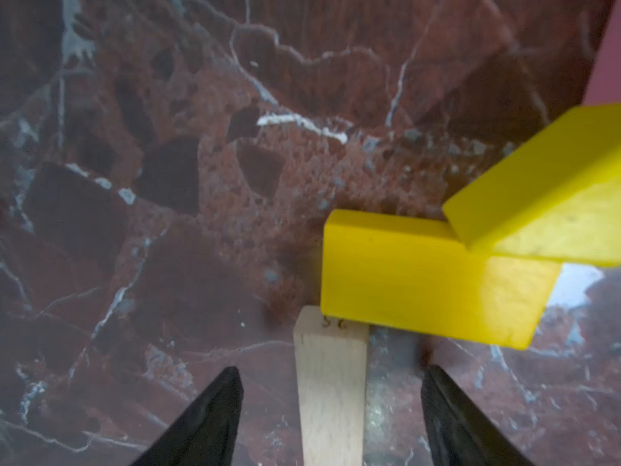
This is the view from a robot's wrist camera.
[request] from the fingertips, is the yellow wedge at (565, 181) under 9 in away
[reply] Yes
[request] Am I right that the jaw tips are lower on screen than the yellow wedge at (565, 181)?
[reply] Yes
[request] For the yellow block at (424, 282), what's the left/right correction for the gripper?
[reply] Right by 2.5 cm
